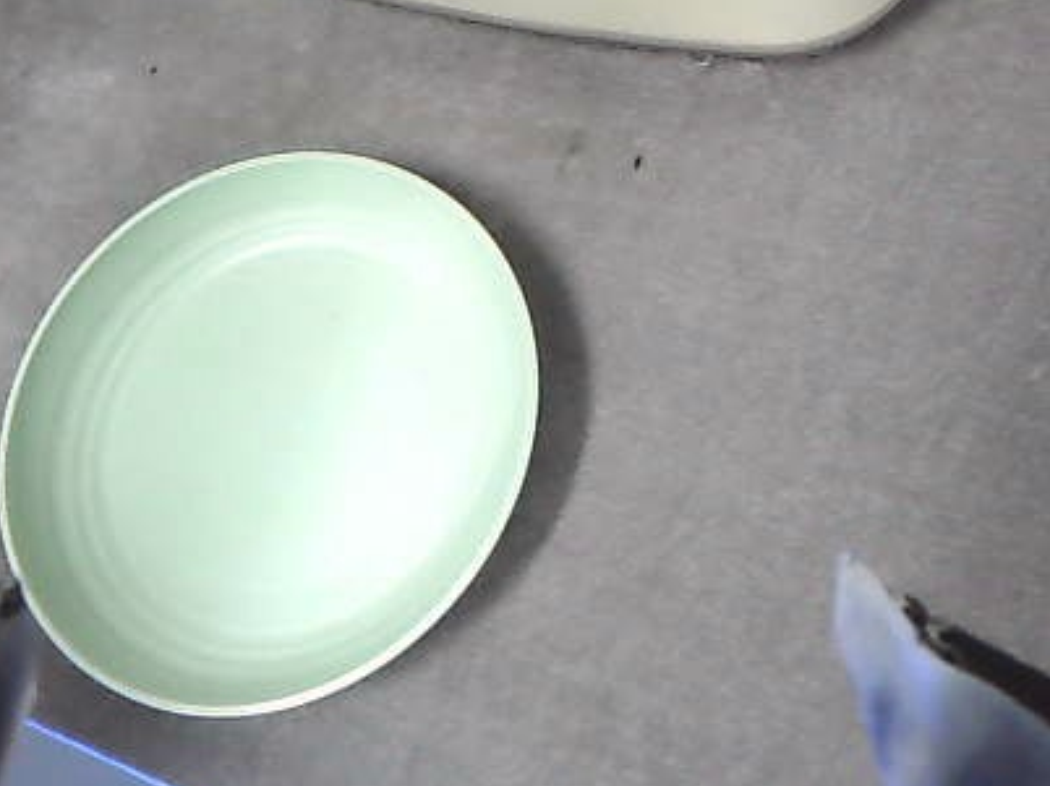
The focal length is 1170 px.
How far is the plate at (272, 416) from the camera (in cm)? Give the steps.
Real size ≈ 19.8 cm
Opposite edges: (101, 683), (433, 185)
Size in the image = √((433 − 101)² + (683 − 185)²) = 599 px
Distance = focal length × real size ÷ size in the image = 1170 × 19.8 ÷ 599 = 38.7 cm
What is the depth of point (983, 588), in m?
0.33
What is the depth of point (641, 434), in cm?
37.8
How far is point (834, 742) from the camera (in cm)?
33.3
